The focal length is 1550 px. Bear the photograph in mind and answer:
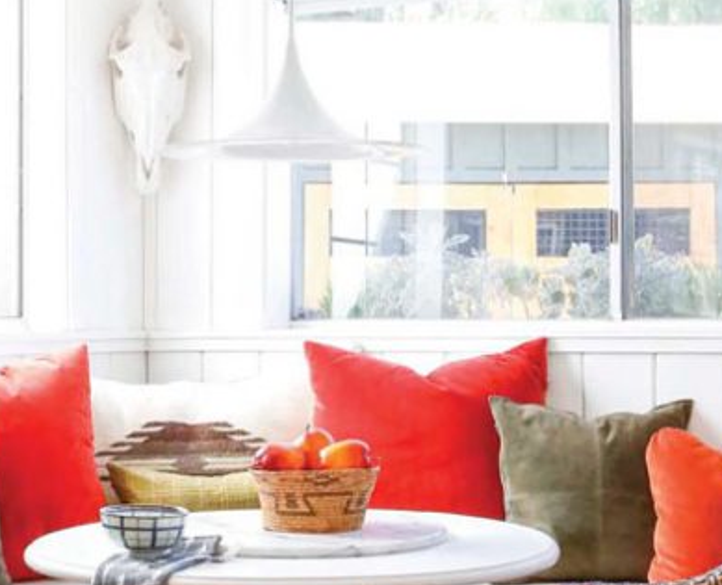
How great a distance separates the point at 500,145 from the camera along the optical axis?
162 inches

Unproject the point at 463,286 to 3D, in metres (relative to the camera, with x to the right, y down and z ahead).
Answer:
(0.28, -0.01, 4.17)

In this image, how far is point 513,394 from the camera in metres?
3.76

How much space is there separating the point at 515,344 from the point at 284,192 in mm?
852

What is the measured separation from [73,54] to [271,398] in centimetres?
110

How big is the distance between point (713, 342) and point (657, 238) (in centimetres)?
35

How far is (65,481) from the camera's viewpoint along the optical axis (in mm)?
3535

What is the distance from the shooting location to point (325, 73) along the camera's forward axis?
14.3 ft

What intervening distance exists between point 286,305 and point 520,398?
889 millimetres

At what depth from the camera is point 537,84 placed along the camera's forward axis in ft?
13.4

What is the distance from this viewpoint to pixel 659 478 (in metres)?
3.41

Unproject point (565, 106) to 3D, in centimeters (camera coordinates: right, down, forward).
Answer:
(53, -48, 404)

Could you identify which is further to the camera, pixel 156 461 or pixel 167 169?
pixel 167 169

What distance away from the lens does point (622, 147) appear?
155 inches

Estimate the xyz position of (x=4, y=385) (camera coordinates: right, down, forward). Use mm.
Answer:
(-820, 214, 3553)

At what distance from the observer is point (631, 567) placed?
3.46m

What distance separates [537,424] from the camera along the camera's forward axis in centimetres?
364

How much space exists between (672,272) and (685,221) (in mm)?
129

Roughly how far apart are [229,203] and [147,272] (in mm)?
333
